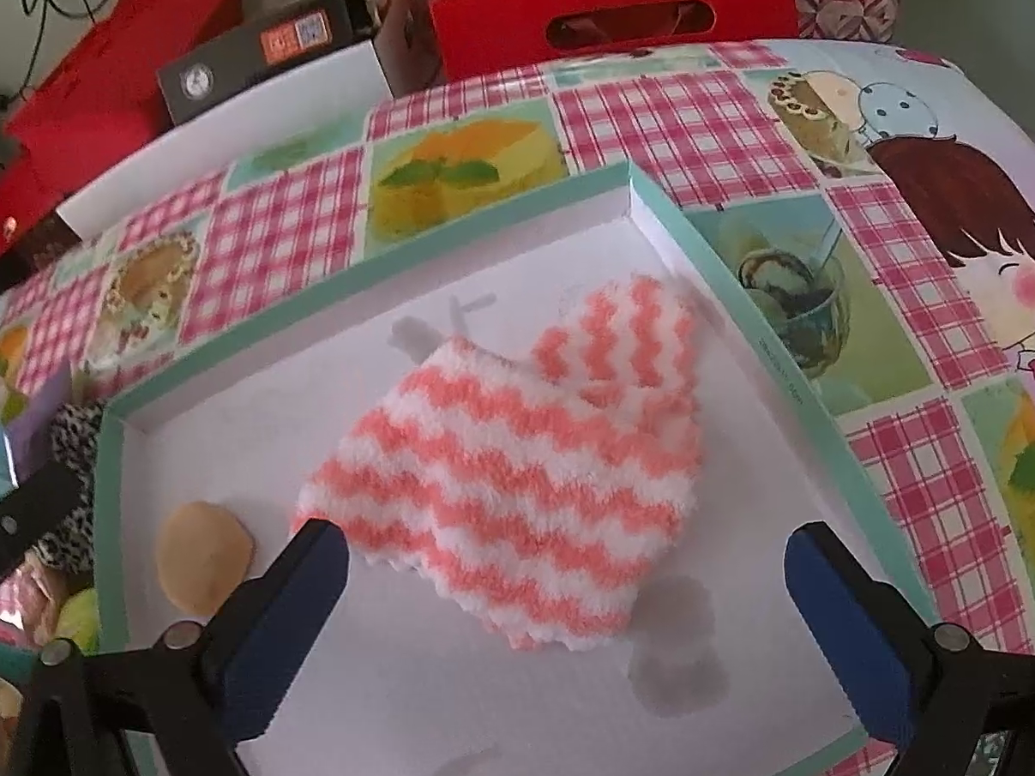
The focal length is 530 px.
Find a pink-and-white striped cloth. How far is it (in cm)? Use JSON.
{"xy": [517, 469], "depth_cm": 14.6}
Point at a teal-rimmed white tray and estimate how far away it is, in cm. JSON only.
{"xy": [758, 330], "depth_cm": 17.1}
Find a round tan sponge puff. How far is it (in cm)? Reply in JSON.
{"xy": [203, 556], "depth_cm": 16.2}
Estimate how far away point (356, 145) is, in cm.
30.4
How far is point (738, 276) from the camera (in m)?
0.22
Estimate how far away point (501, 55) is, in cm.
38.2
